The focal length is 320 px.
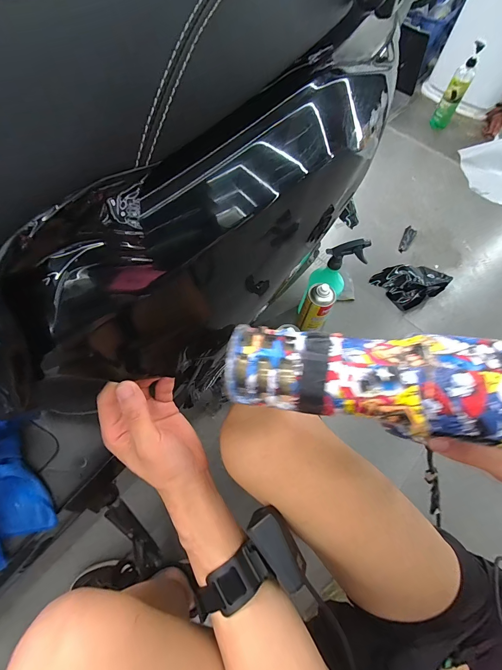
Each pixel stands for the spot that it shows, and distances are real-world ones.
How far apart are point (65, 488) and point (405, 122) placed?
1.871m

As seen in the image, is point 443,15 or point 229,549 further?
point 443,15

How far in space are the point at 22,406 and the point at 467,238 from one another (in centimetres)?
139.5

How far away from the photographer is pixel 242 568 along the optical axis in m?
0.294

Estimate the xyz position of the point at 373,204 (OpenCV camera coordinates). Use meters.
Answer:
(0.458, -0.487, 1.186)

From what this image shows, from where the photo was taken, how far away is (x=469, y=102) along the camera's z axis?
1.405 m

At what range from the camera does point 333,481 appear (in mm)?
307

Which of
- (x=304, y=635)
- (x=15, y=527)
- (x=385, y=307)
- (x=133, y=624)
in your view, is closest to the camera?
(x=133, y=624)

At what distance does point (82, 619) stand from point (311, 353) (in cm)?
25.8

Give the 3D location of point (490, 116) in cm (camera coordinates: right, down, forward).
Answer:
(109.7, -100.2, 146.1)

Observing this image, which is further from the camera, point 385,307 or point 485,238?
point 485,238

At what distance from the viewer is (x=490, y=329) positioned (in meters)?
1.024

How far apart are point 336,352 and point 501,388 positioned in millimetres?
93

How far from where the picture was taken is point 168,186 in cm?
23.2

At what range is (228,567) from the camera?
29.0 centimetres

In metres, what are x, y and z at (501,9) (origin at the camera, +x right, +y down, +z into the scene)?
(0.949, -1.236, 1.208)

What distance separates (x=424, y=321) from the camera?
3.326 feet

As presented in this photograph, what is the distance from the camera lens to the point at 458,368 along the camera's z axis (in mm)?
188

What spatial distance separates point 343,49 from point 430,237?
89.4 centimetres

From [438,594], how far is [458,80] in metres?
1.725

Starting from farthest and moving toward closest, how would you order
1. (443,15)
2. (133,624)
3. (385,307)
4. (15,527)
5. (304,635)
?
(443,15) → (385,307) → (15,527) → (304,635) → (133,624)

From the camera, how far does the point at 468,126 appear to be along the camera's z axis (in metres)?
1.457

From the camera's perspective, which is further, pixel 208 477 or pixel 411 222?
pixel 411 222
